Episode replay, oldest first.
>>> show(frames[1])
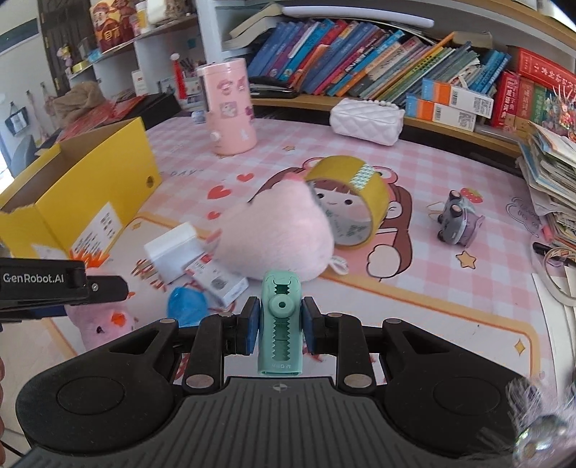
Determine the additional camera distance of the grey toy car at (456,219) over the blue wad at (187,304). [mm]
Approximately 31 millimetres.
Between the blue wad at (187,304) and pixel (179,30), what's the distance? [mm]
They're about 1046 millimetres apart.
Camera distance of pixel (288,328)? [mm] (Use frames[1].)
Somewhere near 118 millimetres.
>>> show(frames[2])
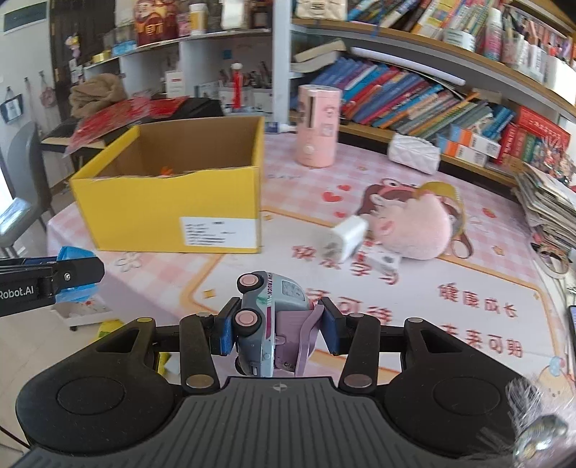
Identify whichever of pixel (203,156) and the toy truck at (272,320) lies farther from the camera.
That would be pixel (203,156).
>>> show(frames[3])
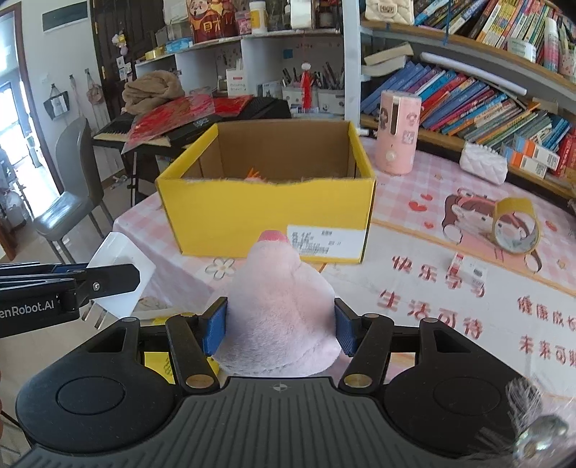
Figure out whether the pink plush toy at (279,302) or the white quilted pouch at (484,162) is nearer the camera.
I'd say the pink plush toy.
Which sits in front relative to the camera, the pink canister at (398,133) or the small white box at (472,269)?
The small white box is closer to the camera.
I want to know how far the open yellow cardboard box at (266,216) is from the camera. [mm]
Roughly 287 millimetres.
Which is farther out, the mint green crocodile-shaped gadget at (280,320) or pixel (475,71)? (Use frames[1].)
Pixel (475,71) sits farther back.
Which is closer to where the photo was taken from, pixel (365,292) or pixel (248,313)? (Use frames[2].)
Pixel (248,313), I think.
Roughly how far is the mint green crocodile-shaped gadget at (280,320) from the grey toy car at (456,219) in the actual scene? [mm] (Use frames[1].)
About 214 millimetres apart.
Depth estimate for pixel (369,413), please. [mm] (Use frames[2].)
Roughly 44 millimetres from the viewpoint.
